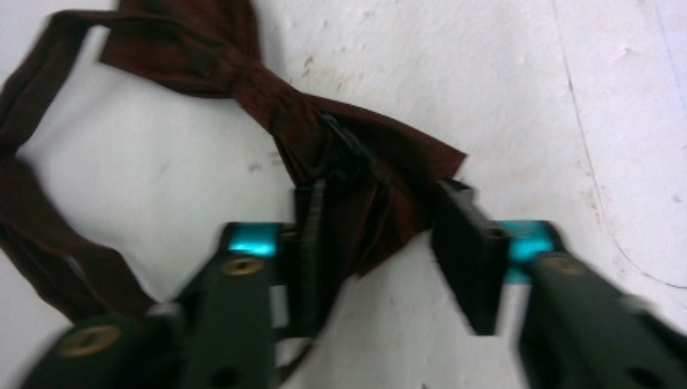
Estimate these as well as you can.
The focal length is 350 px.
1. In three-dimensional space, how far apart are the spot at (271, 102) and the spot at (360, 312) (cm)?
~6.8cm.
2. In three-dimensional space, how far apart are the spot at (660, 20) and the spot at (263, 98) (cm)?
~14.0cm.
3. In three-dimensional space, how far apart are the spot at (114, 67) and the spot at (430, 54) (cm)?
~10.6cm.
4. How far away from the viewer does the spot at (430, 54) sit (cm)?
~12.1cm.
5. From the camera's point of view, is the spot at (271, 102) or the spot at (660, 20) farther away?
The spot at (660, 20).
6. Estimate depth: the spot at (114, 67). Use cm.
~11.5cm.
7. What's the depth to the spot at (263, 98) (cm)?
~9.7cm.
